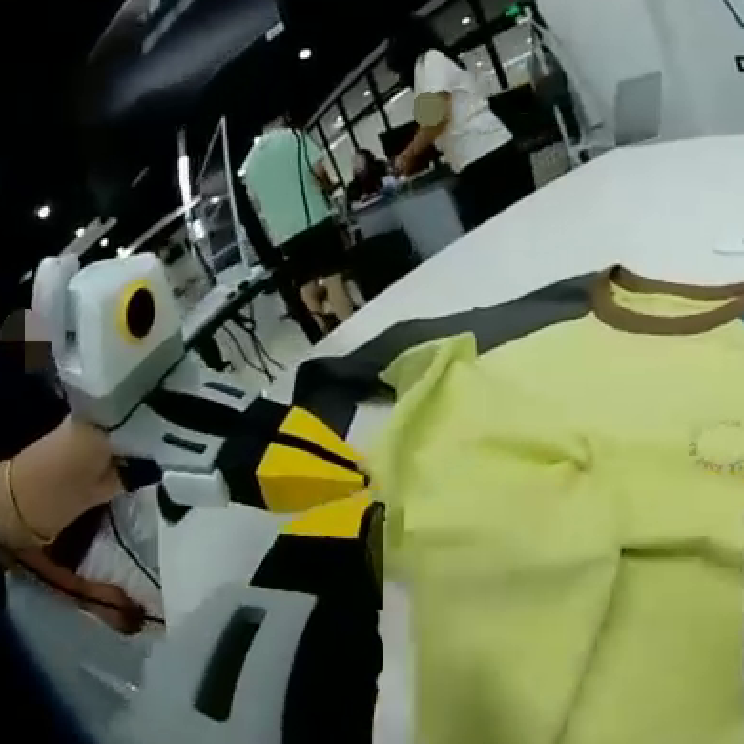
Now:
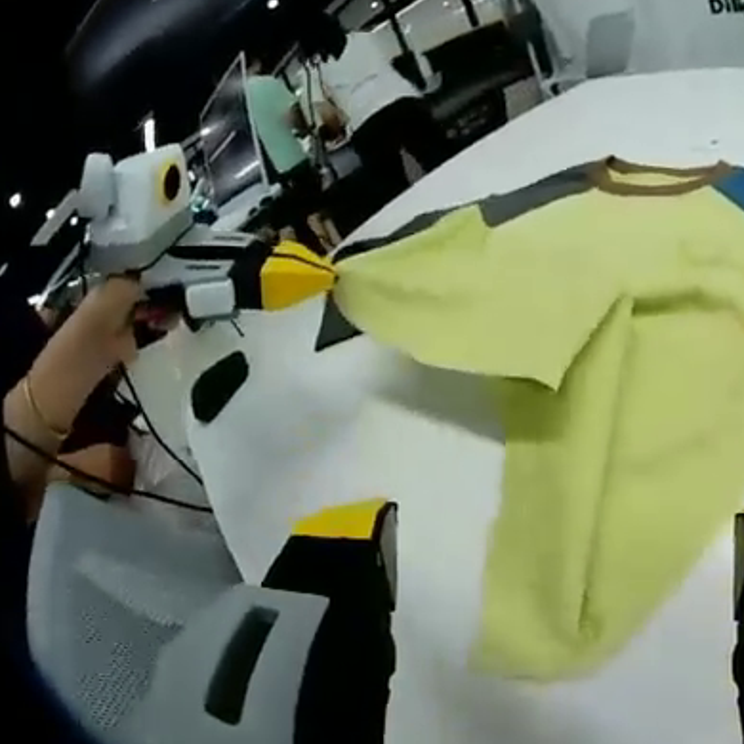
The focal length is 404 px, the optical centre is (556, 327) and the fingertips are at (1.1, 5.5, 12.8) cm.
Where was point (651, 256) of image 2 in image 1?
[655, 446]
